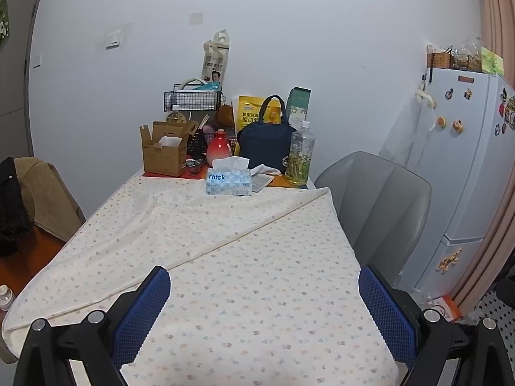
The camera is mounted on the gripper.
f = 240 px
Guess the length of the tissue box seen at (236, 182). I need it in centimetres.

13 cm

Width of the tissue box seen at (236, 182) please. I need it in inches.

3 in

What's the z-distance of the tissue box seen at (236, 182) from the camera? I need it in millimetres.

688 mm

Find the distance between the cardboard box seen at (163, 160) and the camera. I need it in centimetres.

78 cm

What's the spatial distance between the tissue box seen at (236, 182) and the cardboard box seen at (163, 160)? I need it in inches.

12 in

